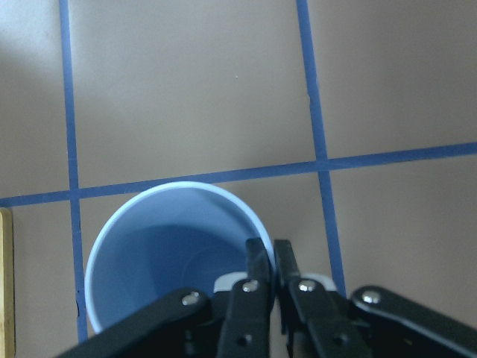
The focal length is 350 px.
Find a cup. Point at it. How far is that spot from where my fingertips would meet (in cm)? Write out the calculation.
Where the fingertips would meet: pixel (269, 262), depth ≈ 15.9 cm
Cup: pixel (179, 235), depth ≈ 20.5 cm
Forward = object depth - fingertip depth = 20.5 - 15.9 = 4.6 cm
Right of the fingertips ≈ -4.9 cm
Down from the fingertips ≈ -0.5 cm
Total distance = √(forward² + right² + down²) = √(4.6² + (-4.9)² + (-0.5)²) = 6.7 cm
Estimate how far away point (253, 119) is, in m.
0.316
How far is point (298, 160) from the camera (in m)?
0.307
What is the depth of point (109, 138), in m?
0.339
